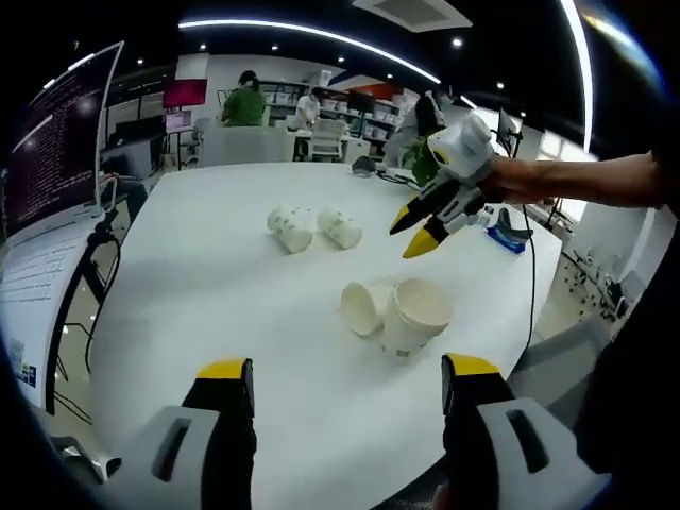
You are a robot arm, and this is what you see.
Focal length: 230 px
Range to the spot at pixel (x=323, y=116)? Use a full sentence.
In this image, the depth of the spot at pixel (x=323, y=116) is roughly 4438 millimetres.

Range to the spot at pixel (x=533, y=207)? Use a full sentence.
In this image, the depth of the spot at pixel (x=533, y=207) is roughly 2512 millimetres.

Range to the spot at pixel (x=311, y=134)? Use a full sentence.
In this image, the depth of the spot at pixel (x=311, y=134) is roughly 2659 millimetres.

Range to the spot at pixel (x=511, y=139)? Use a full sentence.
In this image, the depth of the spot at pixel (x=511, y=139) is roughly 1591 millimetres.

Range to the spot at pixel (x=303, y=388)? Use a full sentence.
In this image, the depth of the spot at pixel (x=303, y=388) is roughly 227 millimetres.

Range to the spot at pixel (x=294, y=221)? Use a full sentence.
In this image, the depth of the spot at pixel (x=294, y=221) is roughly 424 millimetres.

